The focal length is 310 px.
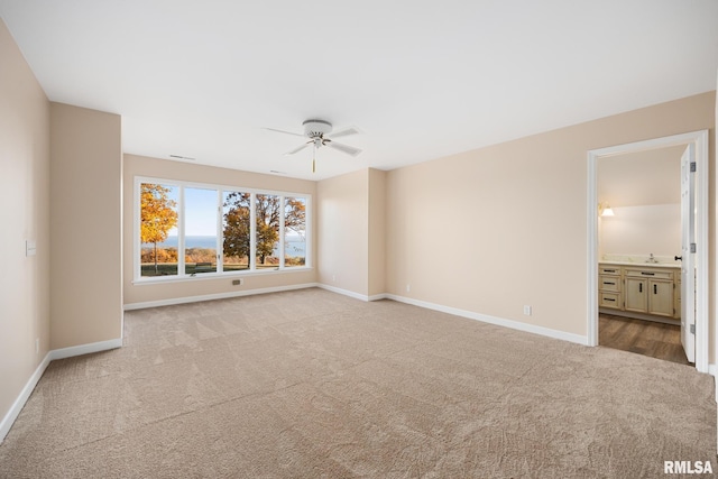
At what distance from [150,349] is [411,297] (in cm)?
408

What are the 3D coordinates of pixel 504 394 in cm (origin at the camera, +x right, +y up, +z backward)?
(119, -127, -254)

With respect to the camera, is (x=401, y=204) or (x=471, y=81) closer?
(x=471, y=81)

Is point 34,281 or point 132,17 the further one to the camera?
point 34,281

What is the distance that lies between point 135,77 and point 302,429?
3178 millimetres

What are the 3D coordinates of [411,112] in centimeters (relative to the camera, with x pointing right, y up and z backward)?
(58, 140, -343)

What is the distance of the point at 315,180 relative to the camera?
747 centimetres

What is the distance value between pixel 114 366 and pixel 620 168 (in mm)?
7013

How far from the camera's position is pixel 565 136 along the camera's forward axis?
3818mm

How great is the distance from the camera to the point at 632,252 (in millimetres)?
5395

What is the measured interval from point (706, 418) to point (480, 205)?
3.18m

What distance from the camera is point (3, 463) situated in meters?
1.73

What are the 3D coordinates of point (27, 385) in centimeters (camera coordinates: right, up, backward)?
(-263, -116, -246)

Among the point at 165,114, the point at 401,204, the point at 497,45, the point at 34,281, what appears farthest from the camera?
the point at 401,204

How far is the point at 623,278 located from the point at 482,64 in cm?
454

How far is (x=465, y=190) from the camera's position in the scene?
4.96 metres

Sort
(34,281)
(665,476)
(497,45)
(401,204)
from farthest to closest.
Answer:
(401,204) → (34,281) → (497,45) → (665,476)

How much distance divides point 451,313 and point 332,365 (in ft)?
8.76

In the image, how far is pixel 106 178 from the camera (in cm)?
346

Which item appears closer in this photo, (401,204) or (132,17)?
(132,17)

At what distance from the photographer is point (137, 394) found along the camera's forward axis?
2.53 meters

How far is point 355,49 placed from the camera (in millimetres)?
2285

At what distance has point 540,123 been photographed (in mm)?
3721
